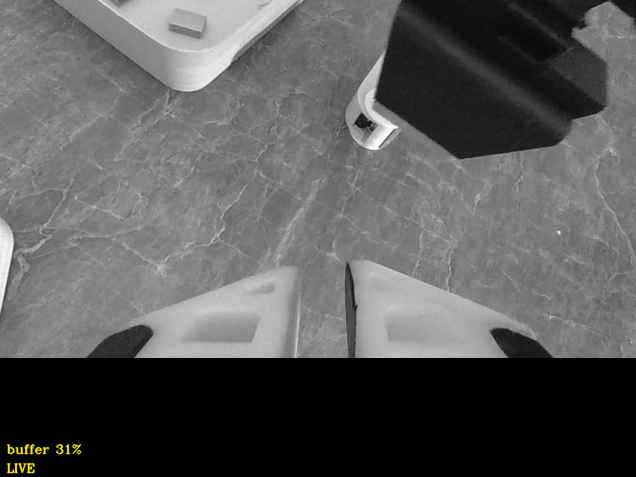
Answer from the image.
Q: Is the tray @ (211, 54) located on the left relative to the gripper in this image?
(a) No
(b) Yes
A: b
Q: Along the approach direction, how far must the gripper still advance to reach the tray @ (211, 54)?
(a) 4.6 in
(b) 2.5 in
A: a
